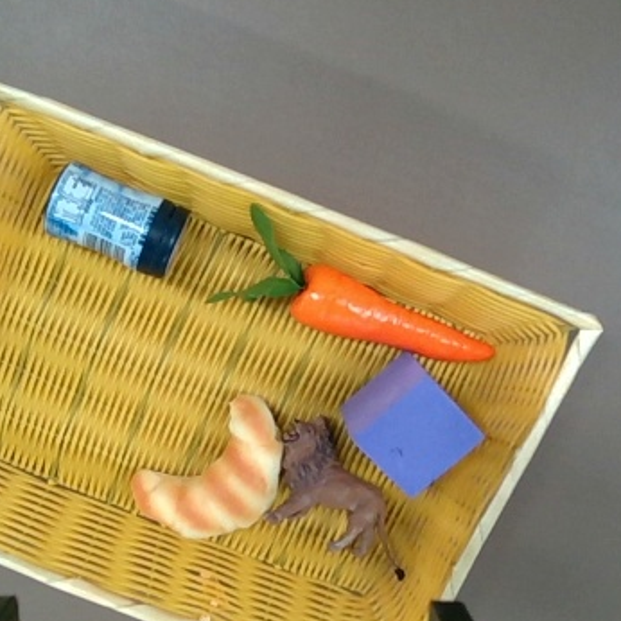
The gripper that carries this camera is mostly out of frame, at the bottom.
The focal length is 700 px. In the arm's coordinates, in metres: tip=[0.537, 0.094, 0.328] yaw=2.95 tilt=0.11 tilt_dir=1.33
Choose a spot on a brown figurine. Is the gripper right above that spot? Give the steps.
Brown figurine: at (318, 478)
Going straight down, the gripper lands at: (259, 343)
Offset right in the image ≈ 0.039 m
Offset up in the image ≈ -0.089 m
Image right, in the arm's axes = (cos(yaw), sin(yaw)) = (cos(2.95), sin(2.95)) = (-0.982, 0.190)
Image up, in the arm's axes = (-sin(yaw), cos(yaw)) = (-0.190, -0.982)
Move = offset right × image right + offset up × image up = 0.039 × (-0.982, 0.190) + (-0.089) × (-0.190, -0.982) = (-0.021, 0.095) m
Goal = tip + move = (0.537, 0.094) + (-0.021, 0.095) = (0.516, 0.189) m
Distance to move = √((-0.021)² + 0.095²) = 0.097 m
Lined up (within 0.02 m)? 0.097 ≥ 0.02, so no
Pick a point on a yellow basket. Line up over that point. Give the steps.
Yellow basket: at (63, 370)
Going straight down, the gripper lands at: (259, 343)
Offset right in the image ≈ -0.137 m
Offset up in the image ≈ -0.017 m
Image right, in the arm's axes = (cos(yaw), sin(yaw)) = (cos(2.95), sin(2.95)) = (-0.982, 0.190)
Image up, in the arm's axes = (-sin(yaw), cos(yaw)) = (-0.190, -0.982)
Move = offset right × image right + offset up × image up = -0.137 × (-0.982, 0.190) + (-0.017) × (-0.190, -0.982) = (0.138, -0.009) m
Goal = tip + move = (0.537, 0.094) + (0.138, -0.009) = (0.675, 0.085) m
Distance to move = √(0.138² + (-0.009)²) = 0.138 m
Already lined up (within 0.02 m)? 0.138 ≥ 0.02, so no
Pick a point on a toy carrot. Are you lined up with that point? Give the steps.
Toy carrot: at (334, 302)
Going straight down, the gripper lands at: (259, 343)
Offset right in the image ≈ 0.049 m
Offset up in the image ≈ 0.033 m
Image right, in the arm's axes = (cos(yaw), sin(yaw)) = (cos(2.95), sin(2.95)) = (-0.982, 0.190)
Image up, in the arm's axes = (-sin(yaw), cos(yaw)) = (-0.190, -0.982)
Move = offset right × image right + offset up × image up = 0.049 × (-0.982, 0.190) + 0.033 × (-0.190, -0.982) = (-0.054, -0.023) m
Goal = tip + move = (0.537, 0.094) + (-0.054, -0.023) = (0.483, 0.071) m
Distance to move = √((-0.054)² + (-0.023)²) = 0.059 m
Lined up (within 0.02 m)? 0.059 ≥ 0.02, so no
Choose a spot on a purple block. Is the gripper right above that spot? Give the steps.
Purple block: at (410, 428)
Going straight down, the gripper lands at: (259, 343)
Offset right in the image ≈ 0.094 m
Offset up in the image ≈ -0.044 m
Image right, in the arm's axes = (cos(yaw), sin(yaw)) = (cos(2.95), sin(2.95)) = (-0.982, 0.190)
Image up, in the arm's axes = (-sin(yaw), cos(yaw)) = (-0.190, -0.982)
Move = offset right × image right + offset up × image up = 0.094 × (-0.982, 0.190) + (-0.044) × (-0.190, -0.982) = (-0.084, 0.061) m
Goal = tip + move = (0.537, 0.094) + (-0.084, 0.061) = (0.453, 0.155) m
Distance to move = √((-0.084)² + 0.061²) = 0.104 m
Lined up (within 0.02 m)? 0.104 ≥ 0.02, so no
